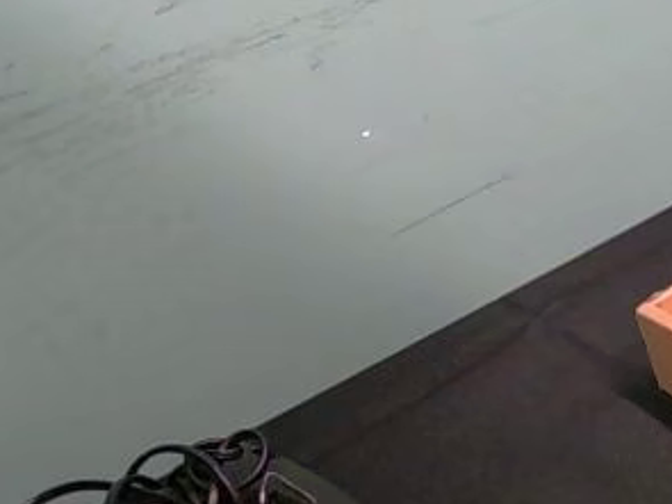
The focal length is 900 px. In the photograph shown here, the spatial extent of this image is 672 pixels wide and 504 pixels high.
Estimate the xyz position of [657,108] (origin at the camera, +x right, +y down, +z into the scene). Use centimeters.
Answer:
(28.7, -12.8, 79.6)

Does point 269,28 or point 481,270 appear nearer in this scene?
point 269,28

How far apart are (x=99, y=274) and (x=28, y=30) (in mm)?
184

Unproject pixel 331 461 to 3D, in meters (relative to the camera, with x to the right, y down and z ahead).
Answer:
(-0.002, 0.095, 0.404)

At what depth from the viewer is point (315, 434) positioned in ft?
1.409

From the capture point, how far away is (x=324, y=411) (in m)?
0.443

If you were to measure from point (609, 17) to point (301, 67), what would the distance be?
0.889ft

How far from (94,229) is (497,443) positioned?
1.343 ft

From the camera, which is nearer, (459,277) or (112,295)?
(112,295)

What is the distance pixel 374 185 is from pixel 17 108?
27.8cm

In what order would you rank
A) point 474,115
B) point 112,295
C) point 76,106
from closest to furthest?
point 76,106
point 112,295
point 474,115

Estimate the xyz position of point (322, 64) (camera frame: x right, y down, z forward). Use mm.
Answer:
(-10, -144, 700)

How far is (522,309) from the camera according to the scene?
0.461 metres

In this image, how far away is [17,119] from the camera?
2.124 ft

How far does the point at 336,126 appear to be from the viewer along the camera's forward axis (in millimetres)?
715

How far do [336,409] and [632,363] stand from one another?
14.3 cm

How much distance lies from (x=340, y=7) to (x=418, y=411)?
382mm

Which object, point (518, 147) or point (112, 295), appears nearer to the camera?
point (112, 295)

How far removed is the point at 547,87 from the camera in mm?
759

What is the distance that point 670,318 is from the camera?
338mm

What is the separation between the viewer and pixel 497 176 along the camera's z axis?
768 millimetres

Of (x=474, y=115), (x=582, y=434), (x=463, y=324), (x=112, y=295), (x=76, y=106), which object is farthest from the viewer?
(x=474, y=115)

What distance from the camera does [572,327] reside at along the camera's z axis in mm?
429
